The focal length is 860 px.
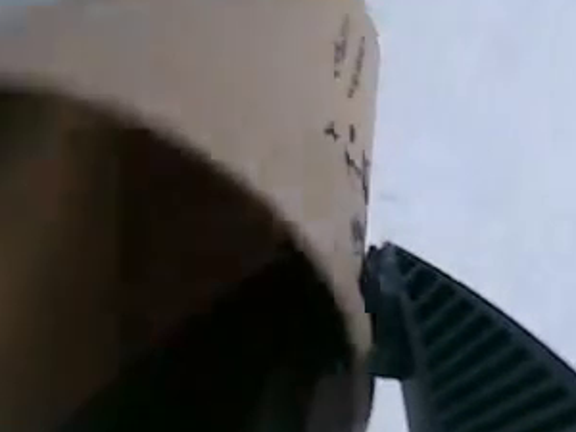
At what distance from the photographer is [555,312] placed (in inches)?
8.80

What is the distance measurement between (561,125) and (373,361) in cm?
11.6

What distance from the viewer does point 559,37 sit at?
0.679 feet

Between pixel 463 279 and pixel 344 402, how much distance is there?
0.098 m

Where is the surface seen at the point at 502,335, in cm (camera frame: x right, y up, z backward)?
(2.8, -1.6, -11.1)

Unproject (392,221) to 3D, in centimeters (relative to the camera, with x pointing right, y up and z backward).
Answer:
(2.5, -0.2, -21.0)

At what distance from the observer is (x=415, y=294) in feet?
0.404

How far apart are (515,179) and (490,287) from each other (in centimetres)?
2.8

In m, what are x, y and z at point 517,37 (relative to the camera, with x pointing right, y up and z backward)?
(0.056, 0.044, -0.205)

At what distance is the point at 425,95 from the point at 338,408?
100 millimetres

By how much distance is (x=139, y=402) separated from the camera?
0.102 m

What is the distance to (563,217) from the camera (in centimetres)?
21.8

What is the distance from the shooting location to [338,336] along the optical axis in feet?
0.406

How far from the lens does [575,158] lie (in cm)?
21.5

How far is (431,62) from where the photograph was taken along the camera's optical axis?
203mm

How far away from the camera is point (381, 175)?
0.678 feet

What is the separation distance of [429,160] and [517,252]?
1.38 inches
